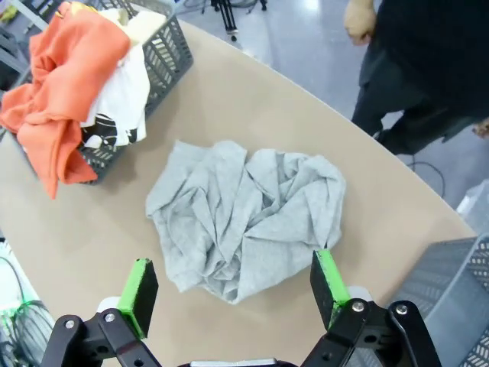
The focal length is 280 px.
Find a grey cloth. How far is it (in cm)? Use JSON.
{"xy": [240, 223], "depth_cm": 33.0}
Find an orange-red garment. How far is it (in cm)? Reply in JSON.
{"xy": [77, 53], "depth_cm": 24.0}
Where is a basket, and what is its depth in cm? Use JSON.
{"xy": [169, 59], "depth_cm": 37.2}
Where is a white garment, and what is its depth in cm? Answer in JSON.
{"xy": [121, 99], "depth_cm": 30.8}
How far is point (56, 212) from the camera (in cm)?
43.1
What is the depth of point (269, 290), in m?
0.358
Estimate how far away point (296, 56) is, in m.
1.338
